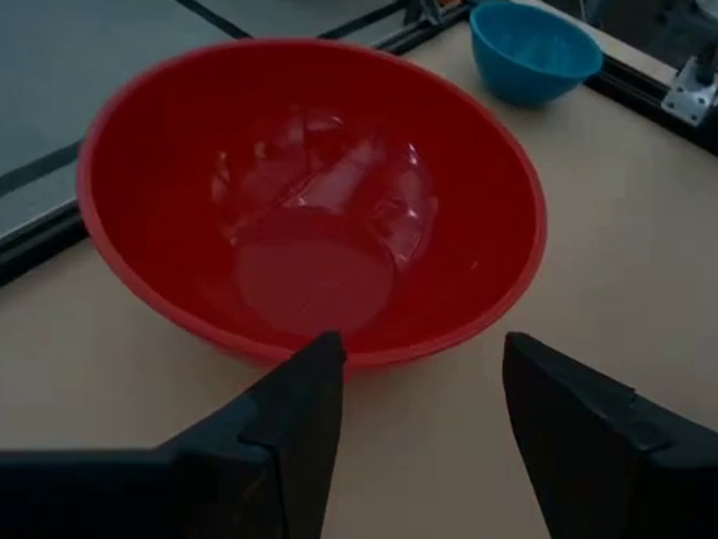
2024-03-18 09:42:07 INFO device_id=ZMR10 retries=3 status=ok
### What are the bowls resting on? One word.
Table

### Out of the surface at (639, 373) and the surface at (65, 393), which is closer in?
The surface at (65, 393).

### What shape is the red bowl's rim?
Round

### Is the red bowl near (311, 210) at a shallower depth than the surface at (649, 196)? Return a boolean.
True

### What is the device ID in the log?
The device ID is ZMR10.

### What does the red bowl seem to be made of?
It seems to be made of shiny plastic.

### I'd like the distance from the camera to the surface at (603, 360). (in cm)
36.3 centimeters.

